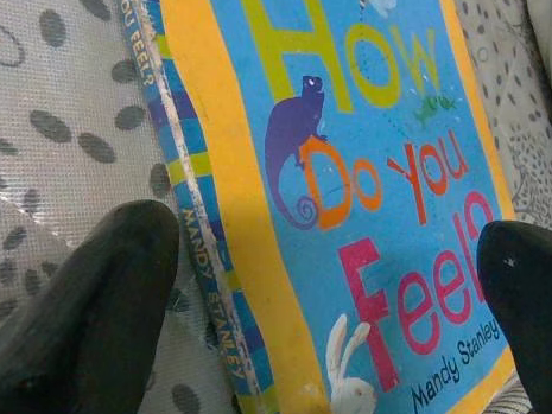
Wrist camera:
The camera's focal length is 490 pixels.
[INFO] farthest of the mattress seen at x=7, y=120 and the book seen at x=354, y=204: the book
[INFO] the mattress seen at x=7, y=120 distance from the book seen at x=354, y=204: 9.1 cm
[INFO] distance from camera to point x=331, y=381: 12.4 cm
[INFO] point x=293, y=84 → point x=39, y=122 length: 6.7 cm
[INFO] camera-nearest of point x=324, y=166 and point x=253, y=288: point x=253, y=288
